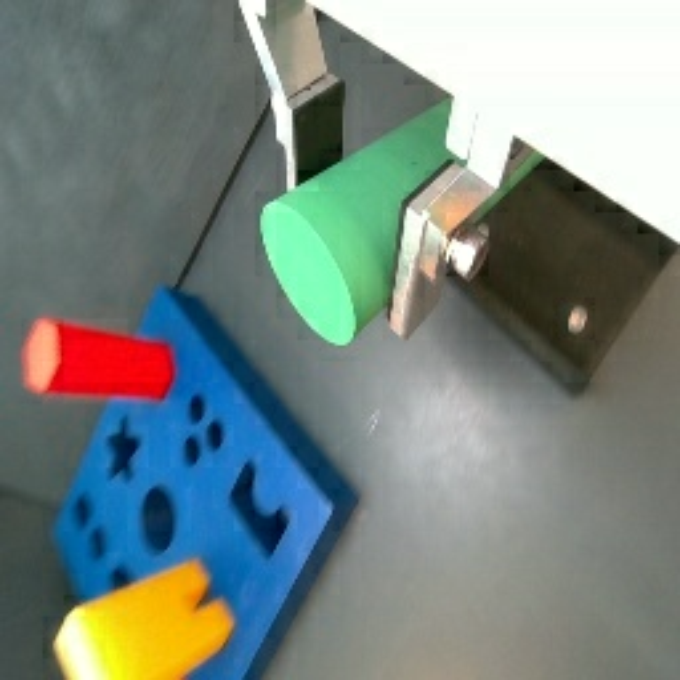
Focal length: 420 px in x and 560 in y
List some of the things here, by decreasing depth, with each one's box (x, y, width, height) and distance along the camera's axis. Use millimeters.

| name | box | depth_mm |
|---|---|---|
| blue shape sorting board | [56, 290, 300, 390] | 335 |
| yellow notched peg | [53, 560, 181, 120] | 274 |

